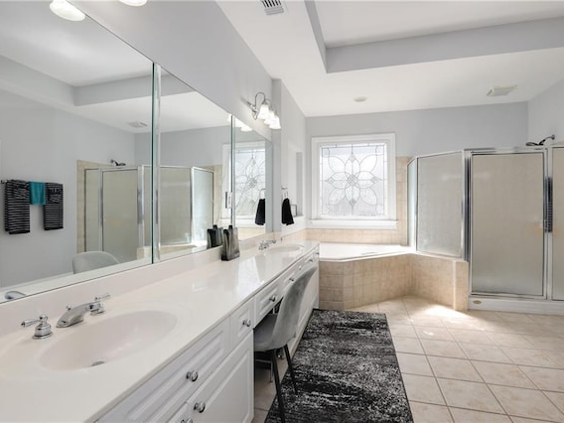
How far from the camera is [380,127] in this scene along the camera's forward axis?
14.8ft

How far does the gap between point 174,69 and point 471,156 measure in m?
3.27

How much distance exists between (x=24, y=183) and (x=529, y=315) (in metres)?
4.27

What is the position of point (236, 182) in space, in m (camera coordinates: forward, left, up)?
(2.52, 0.38, 0.24)

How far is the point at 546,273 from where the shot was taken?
3.27m

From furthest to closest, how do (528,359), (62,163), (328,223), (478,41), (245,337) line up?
1. (328,223)
2. (478,41)
3. (528,359)
4. (245,337)
5. (62,163)

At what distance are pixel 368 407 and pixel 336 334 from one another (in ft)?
3.21

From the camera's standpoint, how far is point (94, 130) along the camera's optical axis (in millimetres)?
1207

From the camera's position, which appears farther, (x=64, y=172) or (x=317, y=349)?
(x=317, y=349)

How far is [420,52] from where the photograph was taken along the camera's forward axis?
9.76 ft

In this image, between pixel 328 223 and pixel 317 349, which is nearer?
pixel 317 349

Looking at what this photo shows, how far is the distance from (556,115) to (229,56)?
3.76 m

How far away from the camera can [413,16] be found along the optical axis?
268 centimetres

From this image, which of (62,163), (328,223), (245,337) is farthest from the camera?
(328,223)

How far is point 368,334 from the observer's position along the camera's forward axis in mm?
2696

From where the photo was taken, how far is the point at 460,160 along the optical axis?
3.49 meters

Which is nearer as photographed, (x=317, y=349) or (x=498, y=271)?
(x=317, y=349)

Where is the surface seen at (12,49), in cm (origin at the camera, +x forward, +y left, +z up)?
(91, 82, 49)

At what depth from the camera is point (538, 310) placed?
3237 millimetres

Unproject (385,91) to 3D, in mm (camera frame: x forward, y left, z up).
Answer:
(3732, -1281, 1477)

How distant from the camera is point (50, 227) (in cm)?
103

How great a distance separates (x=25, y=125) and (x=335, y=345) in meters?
2.41

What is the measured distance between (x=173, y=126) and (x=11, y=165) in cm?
85
